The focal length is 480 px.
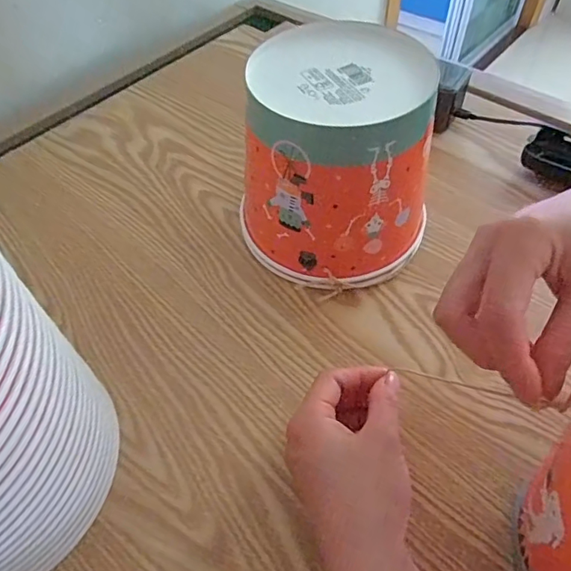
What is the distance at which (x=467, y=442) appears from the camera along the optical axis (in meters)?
0.32

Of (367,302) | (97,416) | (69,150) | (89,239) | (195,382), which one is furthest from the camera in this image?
(69,150)

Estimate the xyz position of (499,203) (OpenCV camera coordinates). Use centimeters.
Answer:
(19.7, -7.5, 44.7)

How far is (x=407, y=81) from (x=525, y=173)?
205 mm

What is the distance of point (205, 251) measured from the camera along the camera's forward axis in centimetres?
42.5

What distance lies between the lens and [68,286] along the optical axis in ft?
1.31

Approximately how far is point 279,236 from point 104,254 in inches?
6.37

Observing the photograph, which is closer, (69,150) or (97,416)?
(97,416)

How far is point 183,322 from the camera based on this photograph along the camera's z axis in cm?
37.9

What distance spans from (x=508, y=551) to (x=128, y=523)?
0.23 metres

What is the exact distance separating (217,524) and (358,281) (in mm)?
203

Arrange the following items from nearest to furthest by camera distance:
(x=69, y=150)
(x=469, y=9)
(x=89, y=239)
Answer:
(x=89, y=239) → (x=69, y=150) → (x=469, y=9)

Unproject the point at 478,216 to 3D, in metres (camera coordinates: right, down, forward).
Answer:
(0.174, -0.062, 0.437)

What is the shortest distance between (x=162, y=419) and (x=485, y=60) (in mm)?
2295

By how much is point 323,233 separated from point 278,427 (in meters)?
0.14

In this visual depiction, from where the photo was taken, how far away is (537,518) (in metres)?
0.24

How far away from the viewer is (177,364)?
0.36m

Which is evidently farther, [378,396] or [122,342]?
[122,342]

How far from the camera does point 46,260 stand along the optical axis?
418 mm

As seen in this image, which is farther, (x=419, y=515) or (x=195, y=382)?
(x=195, y=382)

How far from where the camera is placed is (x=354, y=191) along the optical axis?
325mm

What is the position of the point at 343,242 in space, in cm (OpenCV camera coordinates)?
(4.3, -3.2, 35.9)

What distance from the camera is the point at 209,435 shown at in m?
0.32
